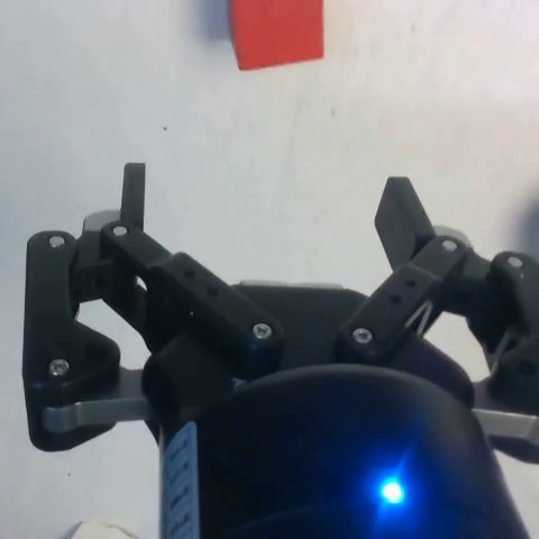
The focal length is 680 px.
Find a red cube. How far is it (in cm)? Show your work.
Pixel: (275, 33)
Edge pixels: (233, 34), (322, 34)
Size in the image = 322 - 233 = 89 px
Physical size ~ 4.9 cm
Distance from the camera = focal length * physical size / size in the image = 680 * 4.9 / 89 = 37.4 cm
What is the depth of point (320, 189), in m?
0.50
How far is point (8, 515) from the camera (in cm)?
75.3
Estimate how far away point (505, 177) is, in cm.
49.9
